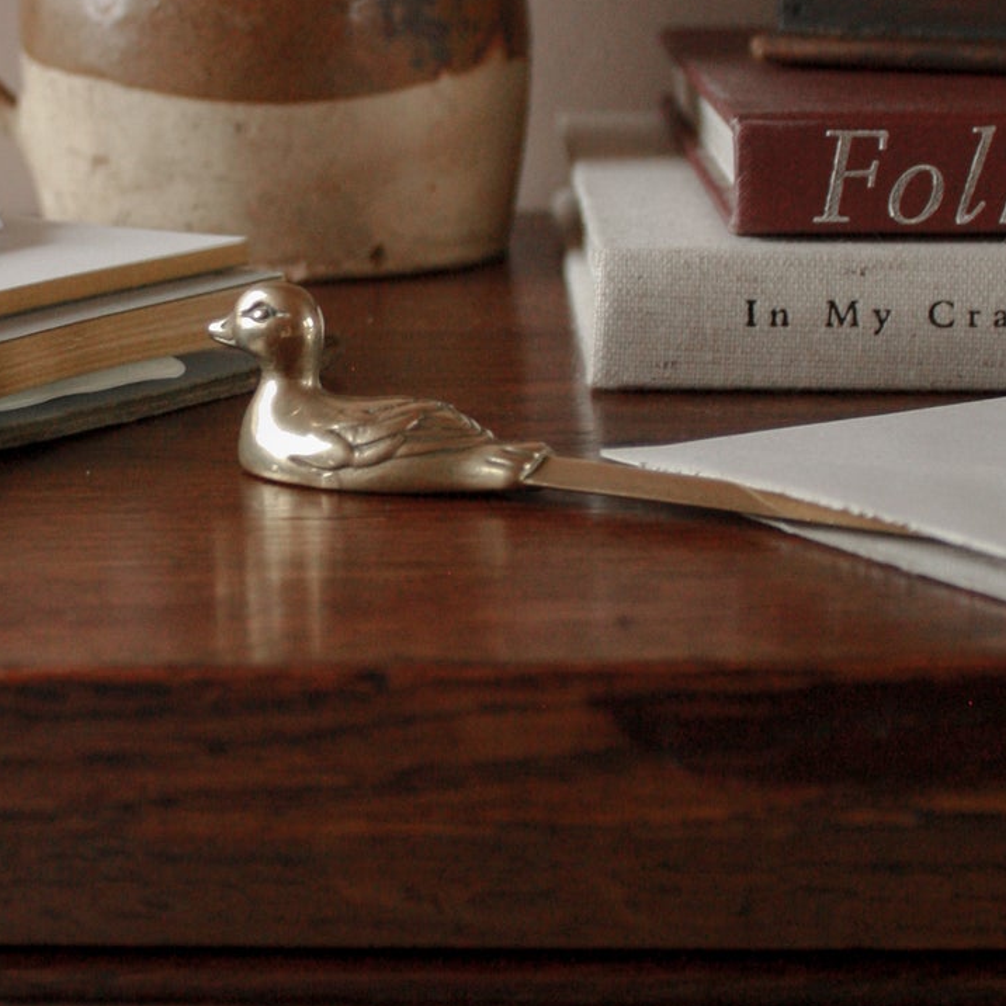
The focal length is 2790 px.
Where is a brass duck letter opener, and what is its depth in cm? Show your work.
Location: (429, 434)
Endpoints: (210, 330), (885, 526)
Apparent size = √((885 − 210)² + (526 − 330)²) = 703 px
Real size ≈ 14.9 cm
Depth = focal length × real size / apparent size = 2790 × 14.9 / 703 = 59.1 cm
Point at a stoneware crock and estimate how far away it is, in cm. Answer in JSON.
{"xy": [262, 17], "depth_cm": 76.5}
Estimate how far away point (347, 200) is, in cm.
78.6
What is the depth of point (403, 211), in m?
0.79
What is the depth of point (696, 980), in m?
0.51
